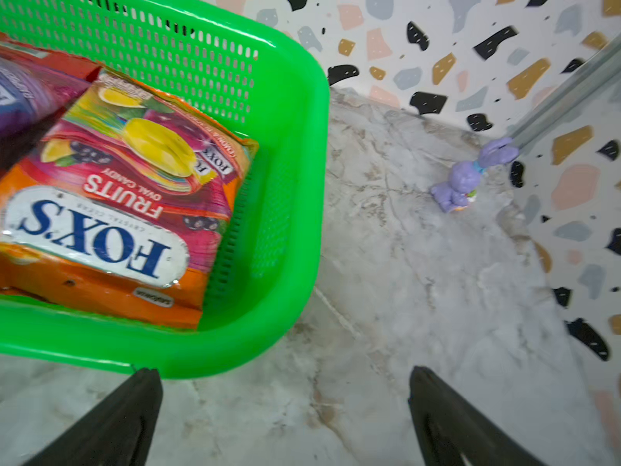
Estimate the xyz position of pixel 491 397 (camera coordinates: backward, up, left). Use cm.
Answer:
(-25.1, -13.6, -15.9)

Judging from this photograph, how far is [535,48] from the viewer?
378 millimetres

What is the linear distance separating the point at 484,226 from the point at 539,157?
20.5cm

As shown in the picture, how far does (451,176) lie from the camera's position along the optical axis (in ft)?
1.04

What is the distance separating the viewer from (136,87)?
0.18m

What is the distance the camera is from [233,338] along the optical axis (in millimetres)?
116

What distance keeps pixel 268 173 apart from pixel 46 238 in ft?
0.59

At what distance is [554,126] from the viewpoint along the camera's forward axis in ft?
1.43

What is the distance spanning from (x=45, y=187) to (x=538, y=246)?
1.886ft

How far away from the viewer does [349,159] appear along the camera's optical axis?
0.34m

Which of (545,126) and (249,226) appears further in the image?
(545,126)

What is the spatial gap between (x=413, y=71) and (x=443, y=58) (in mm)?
39

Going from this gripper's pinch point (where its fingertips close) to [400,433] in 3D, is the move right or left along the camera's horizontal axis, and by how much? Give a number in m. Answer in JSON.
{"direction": "right", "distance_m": 0.078}

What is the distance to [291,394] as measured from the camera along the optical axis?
197 millimetres

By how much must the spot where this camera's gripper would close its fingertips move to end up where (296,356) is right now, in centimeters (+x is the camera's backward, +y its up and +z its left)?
(-11.6, -4.2, 0.3)

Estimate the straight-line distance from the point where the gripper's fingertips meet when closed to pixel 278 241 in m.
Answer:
0.09

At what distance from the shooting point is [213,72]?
0.25m

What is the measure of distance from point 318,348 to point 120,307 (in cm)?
14.8

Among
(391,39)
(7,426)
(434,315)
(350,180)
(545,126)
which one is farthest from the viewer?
(545,126)

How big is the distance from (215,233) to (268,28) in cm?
18.6

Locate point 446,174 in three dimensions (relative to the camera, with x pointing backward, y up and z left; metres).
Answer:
(-0.379, 0.075, -0.183)

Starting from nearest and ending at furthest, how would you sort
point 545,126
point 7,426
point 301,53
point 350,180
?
point 7,426 → point 301,53 → point 350,180 → point 545,126

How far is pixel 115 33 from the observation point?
0.728ft

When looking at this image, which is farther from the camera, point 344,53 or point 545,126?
point 545,126

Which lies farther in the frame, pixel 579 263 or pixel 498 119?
pixel 498 119

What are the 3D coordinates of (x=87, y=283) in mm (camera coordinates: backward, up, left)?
(-132, -26, 124)

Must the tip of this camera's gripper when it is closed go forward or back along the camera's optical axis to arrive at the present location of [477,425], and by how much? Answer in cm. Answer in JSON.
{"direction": "back", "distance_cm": 2.4}
